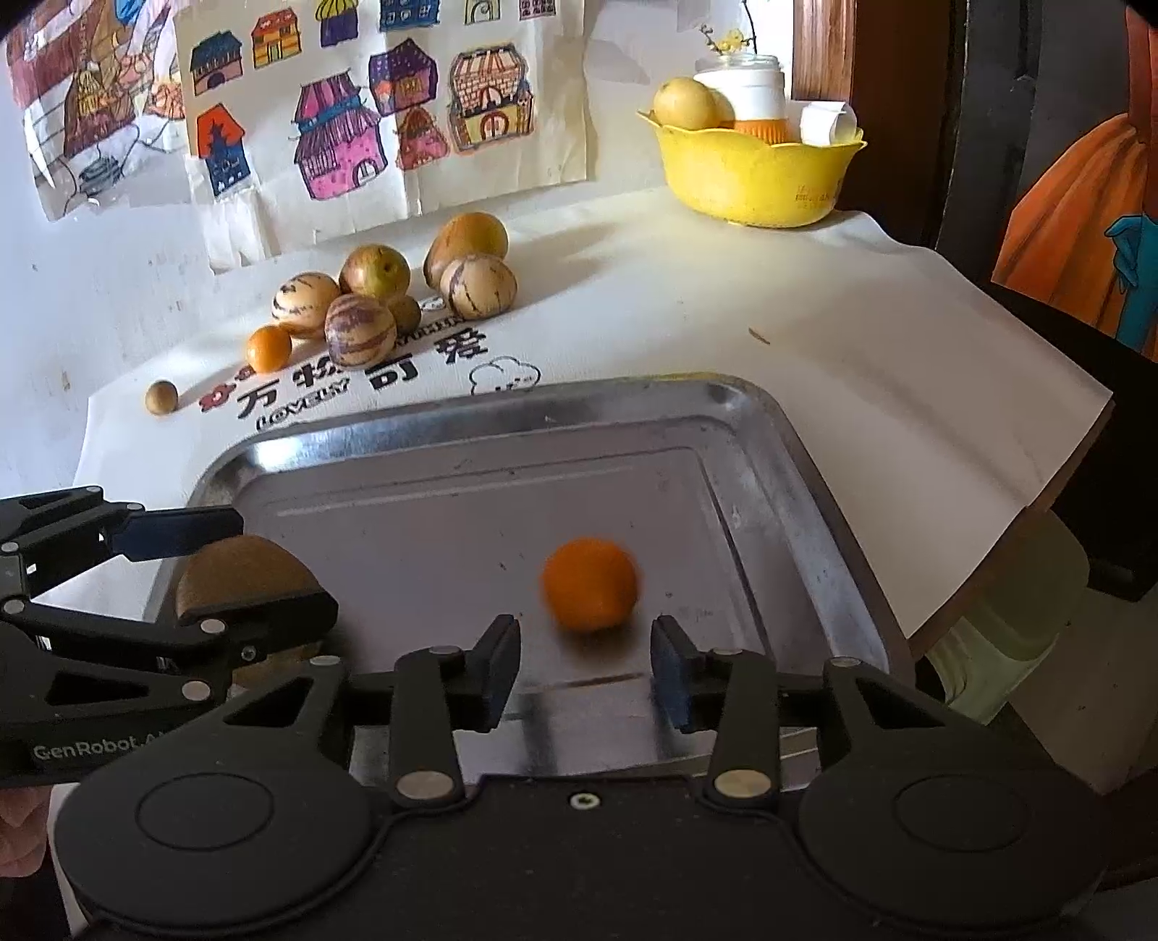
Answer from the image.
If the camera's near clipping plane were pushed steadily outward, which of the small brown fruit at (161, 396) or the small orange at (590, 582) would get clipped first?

the small orange

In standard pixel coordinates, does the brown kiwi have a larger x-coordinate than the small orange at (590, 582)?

no

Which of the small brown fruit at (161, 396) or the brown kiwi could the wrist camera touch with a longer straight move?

the small brown fruit

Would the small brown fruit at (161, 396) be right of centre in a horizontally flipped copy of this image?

yes

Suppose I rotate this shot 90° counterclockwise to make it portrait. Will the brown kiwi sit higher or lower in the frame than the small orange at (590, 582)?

lower

